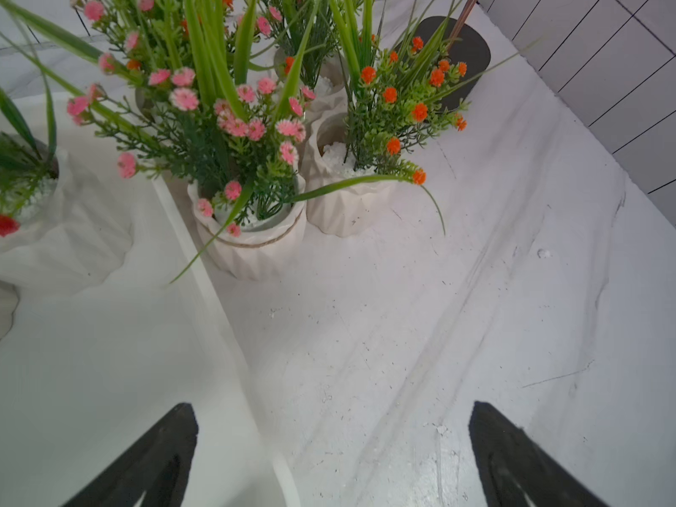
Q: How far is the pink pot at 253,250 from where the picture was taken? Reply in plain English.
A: The pink pot at 253,250 is at a depth of 20.1 cm.
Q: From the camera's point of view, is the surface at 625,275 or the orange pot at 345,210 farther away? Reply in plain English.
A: Looking at the orange pot at 345,210 and the surface at 625,275, the one further back is the surface at 625,275.
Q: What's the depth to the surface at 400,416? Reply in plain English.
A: From where the picture was taken, the surface at 400,416 is about 24.3 cm away.
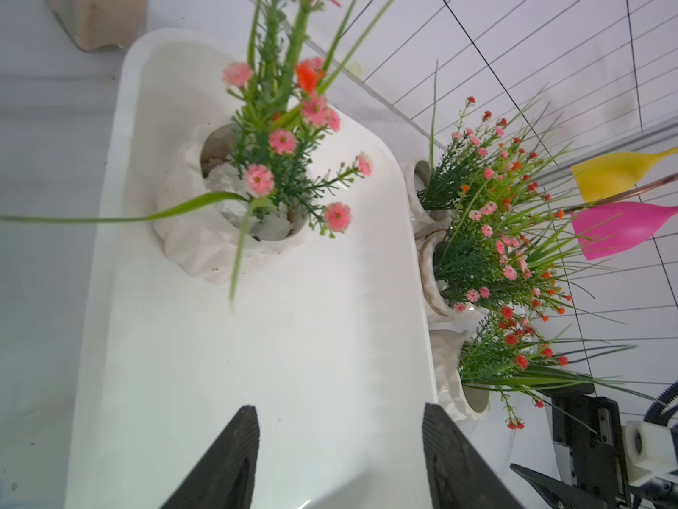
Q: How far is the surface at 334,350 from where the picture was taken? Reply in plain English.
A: The surface at 334,350 is at a depth of 27.9 cm.
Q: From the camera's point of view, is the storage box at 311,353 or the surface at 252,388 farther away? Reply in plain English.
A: Looking at the surface at 252,388 and the storage box at 311,353, the one further back is the storage box at 311,353.
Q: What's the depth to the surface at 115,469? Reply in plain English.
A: From where the picture was taken, the surface at 115,469 is about 15.3 cm away.
